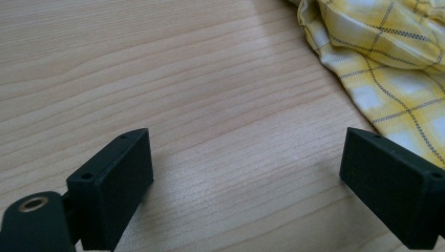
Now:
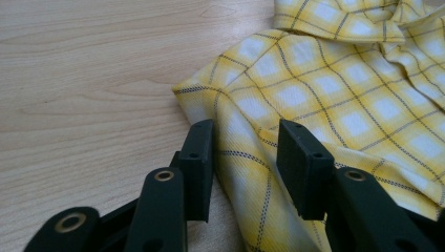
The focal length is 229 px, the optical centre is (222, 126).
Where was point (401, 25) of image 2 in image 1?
out of view
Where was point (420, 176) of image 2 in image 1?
out of view
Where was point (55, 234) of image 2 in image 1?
on the gripper
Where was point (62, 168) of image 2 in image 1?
out of view
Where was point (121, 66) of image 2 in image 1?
out of view
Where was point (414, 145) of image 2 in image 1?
out of view
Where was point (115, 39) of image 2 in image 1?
out of view
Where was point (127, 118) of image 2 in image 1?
out of view
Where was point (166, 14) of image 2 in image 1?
out of view
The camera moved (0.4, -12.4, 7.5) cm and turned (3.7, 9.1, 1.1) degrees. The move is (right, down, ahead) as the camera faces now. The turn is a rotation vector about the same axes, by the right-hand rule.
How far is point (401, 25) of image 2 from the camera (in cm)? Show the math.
Same point in image 1: out of view, so can't triangulate
Depth by eye ≈ 16.3 cm
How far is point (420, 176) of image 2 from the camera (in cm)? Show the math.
Same point in image 1: out of view, so can't triangulate
Depth by eye ≈ 10.0 cm
